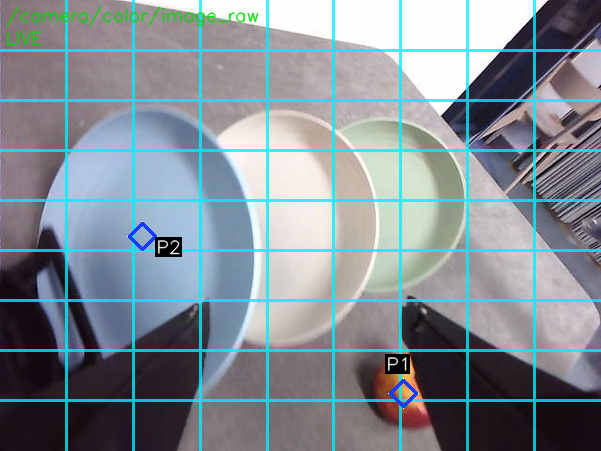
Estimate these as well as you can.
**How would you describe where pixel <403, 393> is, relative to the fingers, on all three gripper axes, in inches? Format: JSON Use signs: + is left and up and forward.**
{"left_in": -4, "up_in": -8, "forward_in": 8}

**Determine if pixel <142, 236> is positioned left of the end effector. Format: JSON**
{"value": true}

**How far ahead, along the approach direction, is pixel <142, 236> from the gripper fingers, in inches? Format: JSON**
{"value_in": 7}

